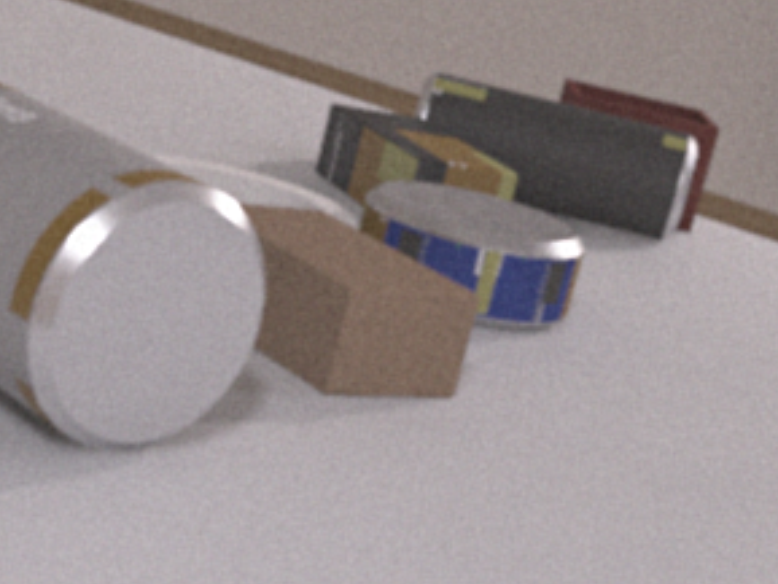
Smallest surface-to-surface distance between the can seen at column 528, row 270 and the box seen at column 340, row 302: 2 inches
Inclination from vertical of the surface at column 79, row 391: 0°
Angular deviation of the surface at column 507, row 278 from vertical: 0°
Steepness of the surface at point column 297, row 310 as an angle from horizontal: 90°
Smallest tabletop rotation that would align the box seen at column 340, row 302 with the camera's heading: 40°
